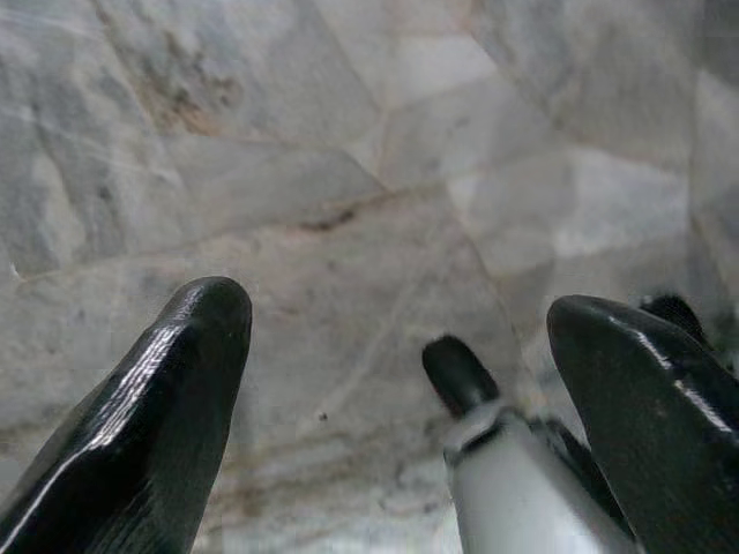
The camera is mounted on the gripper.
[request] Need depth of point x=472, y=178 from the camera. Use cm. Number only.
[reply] 65.5
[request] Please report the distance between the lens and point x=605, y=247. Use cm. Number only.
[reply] 62.8
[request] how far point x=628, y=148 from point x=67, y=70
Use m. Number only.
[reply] 0.863
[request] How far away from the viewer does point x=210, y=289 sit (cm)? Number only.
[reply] 8.7
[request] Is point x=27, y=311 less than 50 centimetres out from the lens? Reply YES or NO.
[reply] NO
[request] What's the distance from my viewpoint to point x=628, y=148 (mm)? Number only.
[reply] 636
